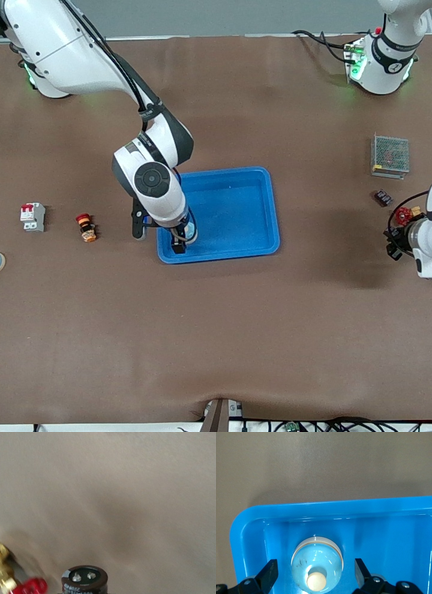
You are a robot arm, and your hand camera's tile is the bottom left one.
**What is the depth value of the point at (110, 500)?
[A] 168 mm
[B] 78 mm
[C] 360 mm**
A

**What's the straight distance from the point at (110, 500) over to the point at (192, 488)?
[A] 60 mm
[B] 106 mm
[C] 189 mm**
A

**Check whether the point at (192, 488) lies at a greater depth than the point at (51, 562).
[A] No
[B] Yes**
A

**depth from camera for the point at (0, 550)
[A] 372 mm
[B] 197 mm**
B

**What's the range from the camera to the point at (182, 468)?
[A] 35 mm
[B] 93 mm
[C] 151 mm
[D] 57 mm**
C

